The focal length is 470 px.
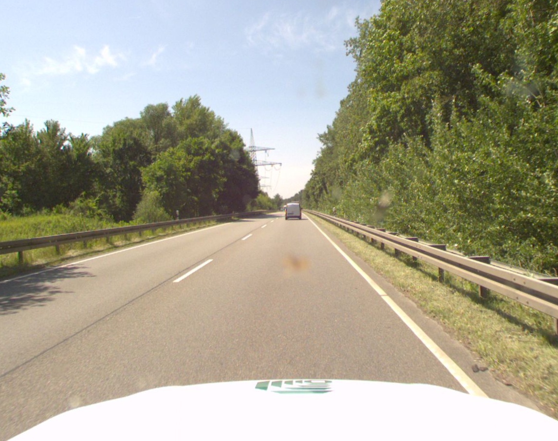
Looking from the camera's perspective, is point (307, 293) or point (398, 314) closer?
point (398, 314)

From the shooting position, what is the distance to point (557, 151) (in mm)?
9284

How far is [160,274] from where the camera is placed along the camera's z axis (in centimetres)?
1092

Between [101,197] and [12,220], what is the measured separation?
10721 millimetres

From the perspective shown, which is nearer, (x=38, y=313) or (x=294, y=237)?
(x=38, y=313)

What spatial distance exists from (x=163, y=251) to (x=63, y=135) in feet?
159

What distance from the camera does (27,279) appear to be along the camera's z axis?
10.7 m

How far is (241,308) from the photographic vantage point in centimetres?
708

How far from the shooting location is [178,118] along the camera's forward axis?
66.6 m

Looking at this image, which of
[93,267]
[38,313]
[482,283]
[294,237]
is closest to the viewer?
[482,283]

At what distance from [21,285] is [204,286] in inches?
154

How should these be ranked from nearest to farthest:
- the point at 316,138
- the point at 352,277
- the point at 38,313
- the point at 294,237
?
the point at 38,313
the point at 352,277
the point at 294,237
the point at 316,138

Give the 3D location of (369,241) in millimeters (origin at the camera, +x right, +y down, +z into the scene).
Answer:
(3254, 729, 16802)

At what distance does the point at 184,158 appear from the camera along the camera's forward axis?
44965 mm

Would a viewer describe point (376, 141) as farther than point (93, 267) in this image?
Yes

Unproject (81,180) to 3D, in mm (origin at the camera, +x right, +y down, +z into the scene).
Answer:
(-23568, -4813, 56770)

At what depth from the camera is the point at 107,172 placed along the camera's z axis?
56.9m

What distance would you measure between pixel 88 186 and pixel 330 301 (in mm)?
54694

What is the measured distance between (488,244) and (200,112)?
57.0 metres

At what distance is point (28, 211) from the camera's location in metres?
52.3

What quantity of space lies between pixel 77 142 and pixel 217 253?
49657 mm

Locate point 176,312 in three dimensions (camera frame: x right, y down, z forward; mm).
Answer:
(-1462, 1305, 6884)

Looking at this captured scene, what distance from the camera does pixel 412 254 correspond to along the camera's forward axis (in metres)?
9.36
